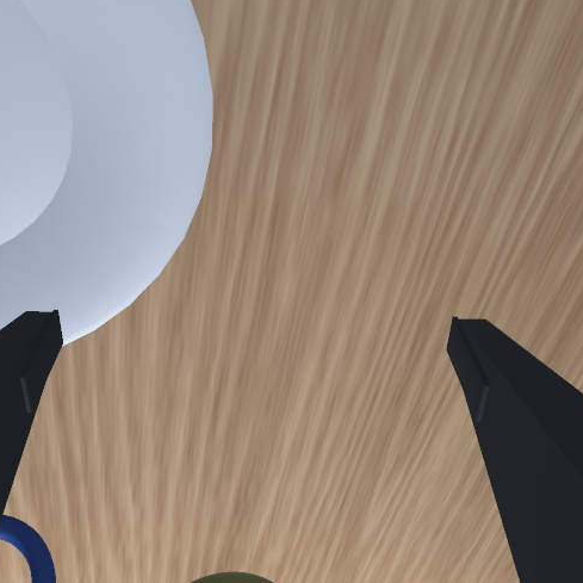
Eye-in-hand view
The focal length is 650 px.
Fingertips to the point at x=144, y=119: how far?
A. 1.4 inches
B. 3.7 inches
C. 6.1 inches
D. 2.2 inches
B
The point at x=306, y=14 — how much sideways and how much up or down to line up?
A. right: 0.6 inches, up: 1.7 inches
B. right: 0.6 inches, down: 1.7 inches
A
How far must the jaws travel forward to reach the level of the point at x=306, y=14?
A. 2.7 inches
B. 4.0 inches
B
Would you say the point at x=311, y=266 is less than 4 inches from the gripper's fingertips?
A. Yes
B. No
B
